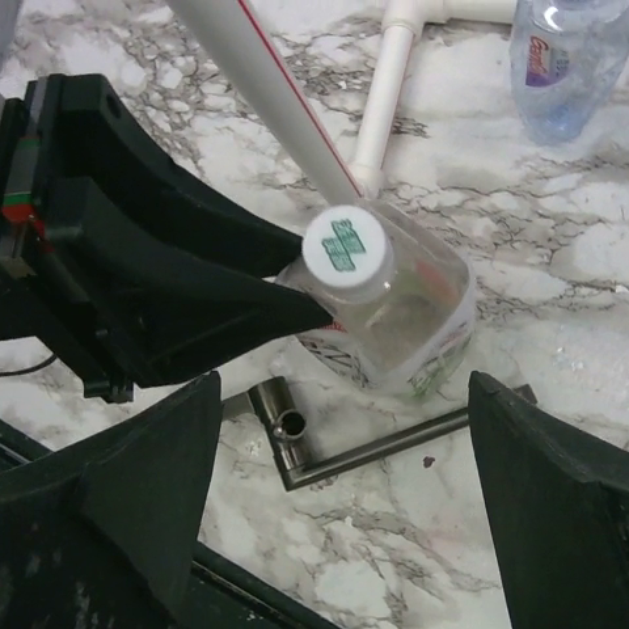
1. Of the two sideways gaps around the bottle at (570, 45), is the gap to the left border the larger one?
Yes
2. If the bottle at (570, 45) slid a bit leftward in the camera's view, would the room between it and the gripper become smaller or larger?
Smaller
